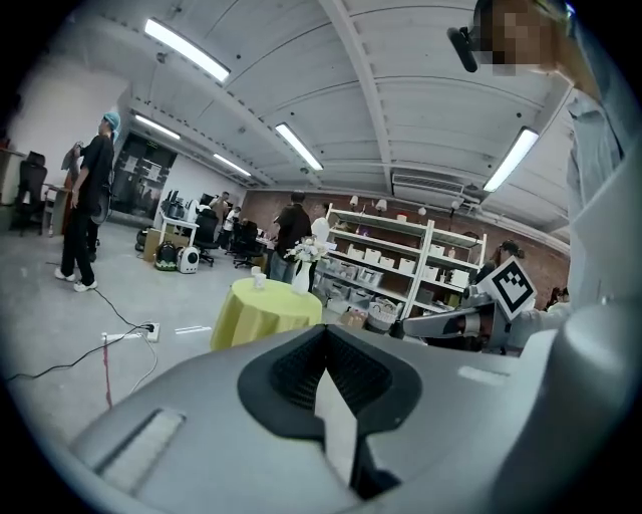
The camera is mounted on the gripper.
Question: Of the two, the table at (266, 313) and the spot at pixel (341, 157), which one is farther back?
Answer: the spot at pixel (341, 157)

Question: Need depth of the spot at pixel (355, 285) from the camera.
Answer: 9.2 feet

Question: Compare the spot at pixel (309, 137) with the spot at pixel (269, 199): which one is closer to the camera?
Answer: the spot at pixel (309, 137)

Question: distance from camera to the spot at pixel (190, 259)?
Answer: 6.2 feet

